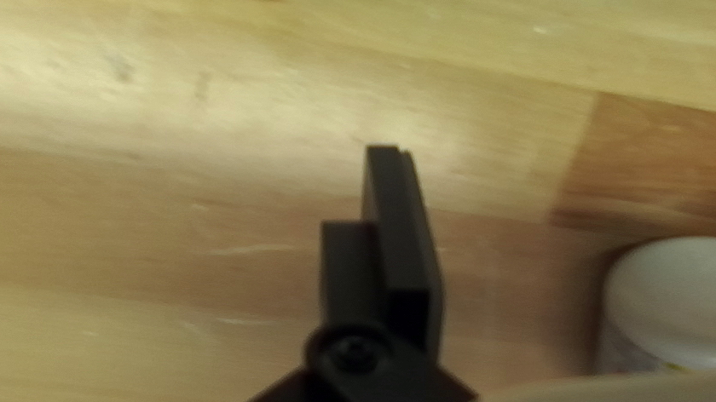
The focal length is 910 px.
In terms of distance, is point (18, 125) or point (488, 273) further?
point (488, 273)

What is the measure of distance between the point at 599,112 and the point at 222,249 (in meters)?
0.093

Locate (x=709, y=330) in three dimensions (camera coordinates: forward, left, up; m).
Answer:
(0.205, -0.077, -0.028)

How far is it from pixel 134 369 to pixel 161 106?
69 mm

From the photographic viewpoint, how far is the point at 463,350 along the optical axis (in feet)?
0.780

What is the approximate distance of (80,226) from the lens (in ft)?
0.657

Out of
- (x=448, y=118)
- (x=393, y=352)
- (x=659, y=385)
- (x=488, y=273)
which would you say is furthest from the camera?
(x=488, y=273)

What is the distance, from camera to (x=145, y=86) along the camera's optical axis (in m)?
0.189

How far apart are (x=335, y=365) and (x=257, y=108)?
4.10 inches

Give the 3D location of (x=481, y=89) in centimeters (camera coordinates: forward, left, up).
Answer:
(20.5, -2.7, 2.5)

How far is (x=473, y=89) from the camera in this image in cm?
20.5

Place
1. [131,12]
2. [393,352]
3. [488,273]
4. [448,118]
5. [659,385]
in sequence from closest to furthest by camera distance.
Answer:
[659,385] < [393,352] < [131,12] < [448,118] < [488,273]

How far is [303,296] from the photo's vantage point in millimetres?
220

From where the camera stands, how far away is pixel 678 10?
8.13 inches

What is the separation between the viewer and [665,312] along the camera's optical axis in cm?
21.2

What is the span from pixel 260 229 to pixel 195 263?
0.057 feet

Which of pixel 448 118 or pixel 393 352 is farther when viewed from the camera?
pixel 448 118

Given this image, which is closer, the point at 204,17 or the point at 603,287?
the point at 204,17

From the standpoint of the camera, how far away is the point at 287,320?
22.3cm

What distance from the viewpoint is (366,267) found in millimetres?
126

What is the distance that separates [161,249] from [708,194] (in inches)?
5.30

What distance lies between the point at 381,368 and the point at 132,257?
0.119 metres

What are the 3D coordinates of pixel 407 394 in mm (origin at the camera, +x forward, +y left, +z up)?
(98, -5, -21)
